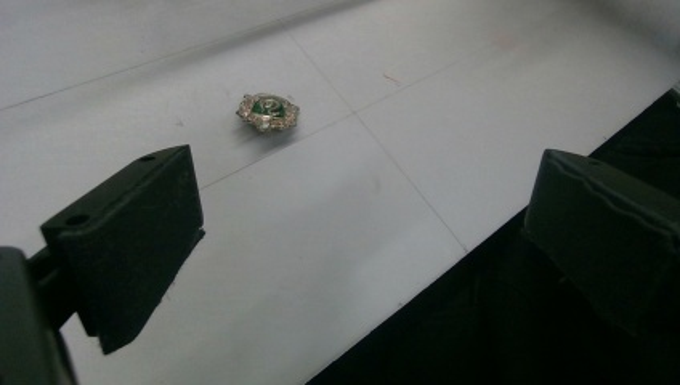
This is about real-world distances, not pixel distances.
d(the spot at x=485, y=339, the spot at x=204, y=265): 5.7 inches
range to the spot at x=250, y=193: 7.3 inches
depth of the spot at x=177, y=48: 8.6 inches
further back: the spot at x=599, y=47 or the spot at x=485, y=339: the spot at x=599, y=47
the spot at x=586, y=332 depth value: 7.3 inches
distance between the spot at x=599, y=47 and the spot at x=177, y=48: 13.3 inches
